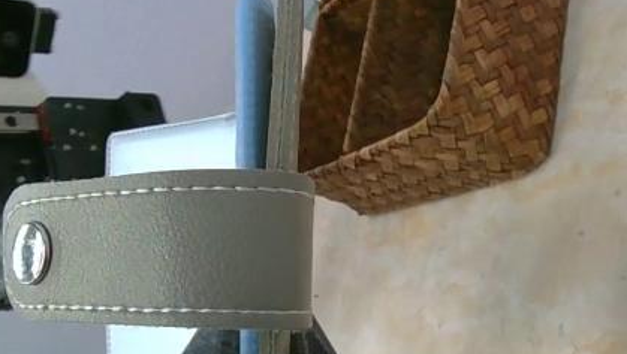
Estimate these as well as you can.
Q: What depth would a depth sensor at the camera report for the surface at (x=175, y=153)? Tell me briefly.
A: Roughly 19.2 centimetres from the viewpoint.
Q: Determine whether the surface at (x=84, y=259) is positioned farther from the camera than the surface at (x=531, y=144).
A: no
Q: checking depth order, the surface at (x=66, y=214) or the surface at (x=415, y=297) nearer the camera? Tell me briefly.
A: Pretty sure it's the surface at (x=66, y=214).
Q: Based on this photo, what's the distance between the surface at (x=451, y=324) and the surface at (x=531, y=144)? Tell me briefly.
A: The distance is about 11.5 centimetres.
Q: how far away is the surface at (x=563, y=254) from the surface at (x=84, y=259)
Tell me briefly.
A: ~28.9 centimetres
